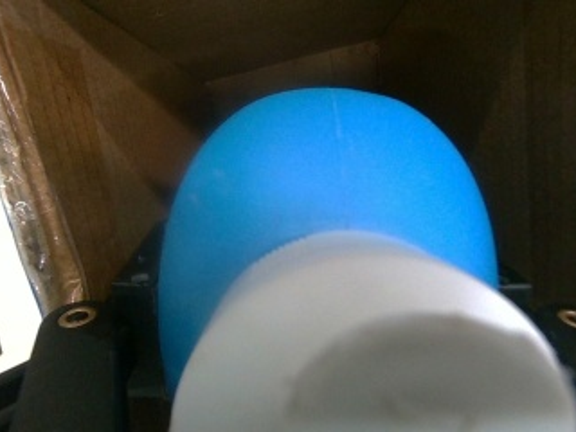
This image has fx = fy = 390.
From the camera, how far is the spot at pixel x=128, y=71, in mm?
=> I'd estimate 105 millimeters.
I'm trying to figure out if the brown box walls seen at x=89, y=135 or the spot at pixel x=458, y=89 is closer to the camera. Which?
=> The brown box walls seen at x=89, y=135, it seems.
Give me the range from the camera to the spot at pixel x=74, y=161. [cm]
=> The spot at pixel x=74, y=161 sits about 7.2 centimeters away.
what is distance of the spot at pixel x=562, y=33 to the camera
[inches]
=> Depth: 2.9 inches.
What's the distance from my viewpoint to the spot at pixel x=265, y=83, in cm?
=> Roughly 21.2 centimeters from the viewpoint.
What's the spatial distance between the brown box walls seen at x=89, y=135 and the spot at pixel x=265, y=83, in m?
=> That's roughly 0.147 meters.
